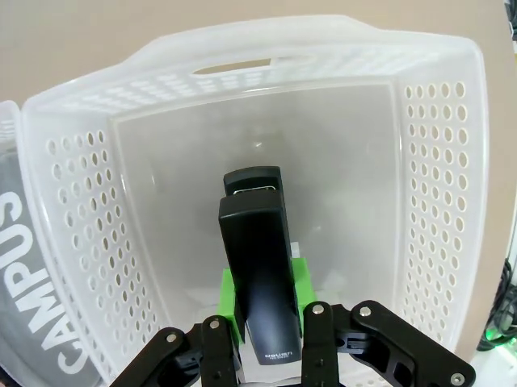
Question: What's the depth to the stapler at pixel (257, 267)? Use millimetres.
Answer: That's 122 mm.

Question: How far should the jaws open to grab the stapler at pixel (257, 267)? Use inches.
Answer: 1.0 in wide.

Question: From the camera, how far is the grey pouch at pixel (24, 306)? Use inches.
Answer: Approximately 5.8 in.

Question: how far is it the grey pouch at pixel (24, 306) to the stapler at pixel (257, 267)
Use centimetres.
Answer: About 17.4 cm apart.

